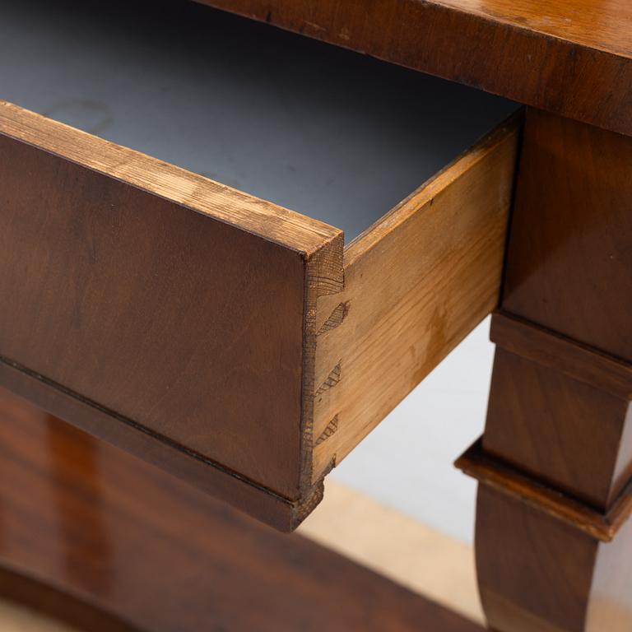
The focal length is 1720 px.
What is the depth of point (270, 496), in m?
0.745
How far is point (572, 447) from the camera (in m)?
0.874
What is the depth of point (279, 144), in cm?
83.2
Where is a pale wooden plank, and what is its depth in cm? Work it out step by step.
Location: (411, 294)
Edge pixels: (313, 474), (518, 121)
Size in pixels = sqrt((518 - 313)^2 + (474 - 121)^2) = 408 px
Physical size ≈ 18.0 cm
Distance from the camera = focal length * physical size / size in pixels = 1720 * 18.0 / 408 = 75.9 cm
